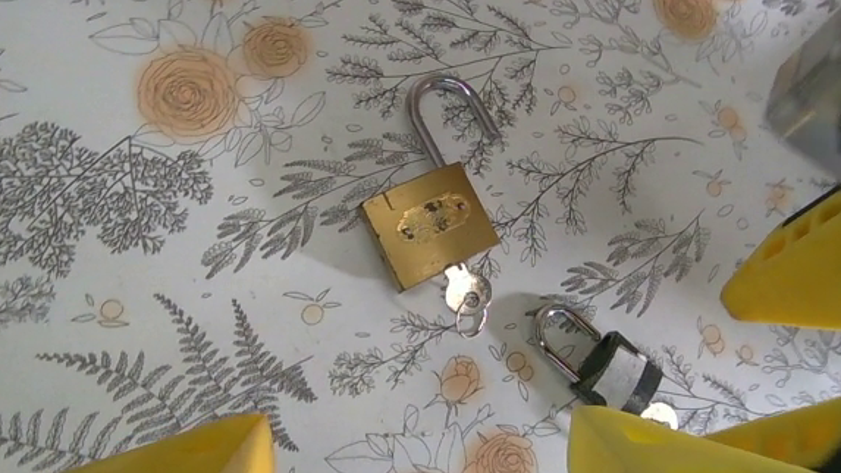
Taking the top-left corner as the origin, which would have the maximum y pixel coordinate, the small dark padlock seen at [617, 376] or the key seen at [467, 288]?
the small dark padlock

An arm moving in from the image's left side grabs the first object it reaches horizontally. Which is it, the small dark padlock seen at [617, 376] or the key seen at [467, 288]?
the key

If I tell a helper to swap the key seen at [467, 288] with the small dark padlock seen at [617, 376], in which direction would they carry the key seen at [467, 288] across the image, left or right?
right

